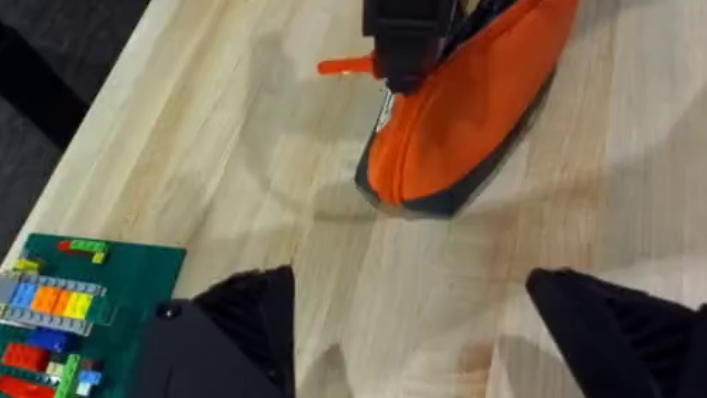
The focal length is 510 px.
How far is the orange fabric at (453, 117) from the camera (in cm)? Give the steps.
Real size: about 16.5 cm
Endpoints: (370, 183), (570, 25)
Size in the image = sqrt((570 - 370)^2 + (183 - 25)^2) = 255 px
Depth = focal length * real size / size in the image = 510 * 16.5 / 255 = 33.0 cm
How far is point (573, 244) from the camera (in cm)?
32.0
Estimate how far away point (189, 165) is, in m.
0.44
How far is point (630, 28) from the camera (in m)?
0.38
